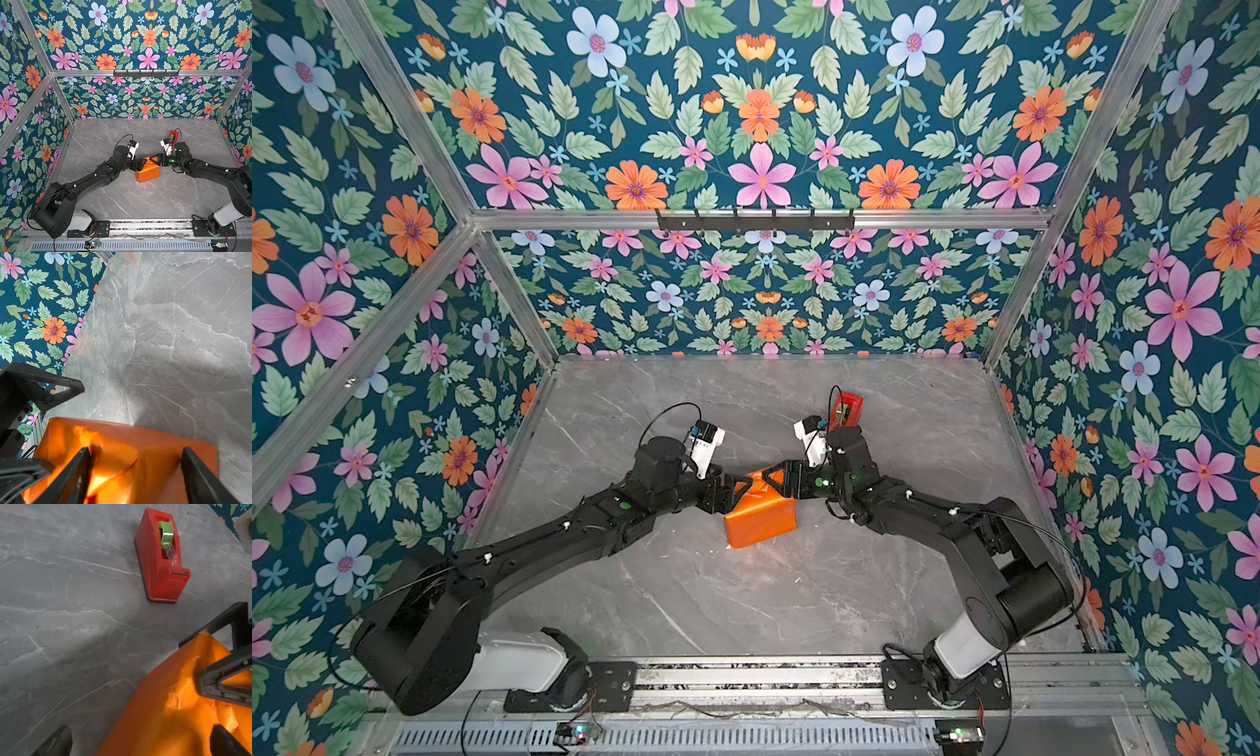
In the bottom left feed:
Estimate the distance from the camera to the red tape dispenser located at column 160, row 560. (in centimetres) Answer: 29.0 centimeters.
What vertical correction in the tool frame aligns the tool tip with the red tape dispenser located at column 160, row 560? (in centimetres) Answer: Up 6.5 centimeters.
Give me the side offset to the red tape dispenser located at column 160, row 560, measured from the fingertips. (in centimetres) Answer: Right 3.3 centimeters.
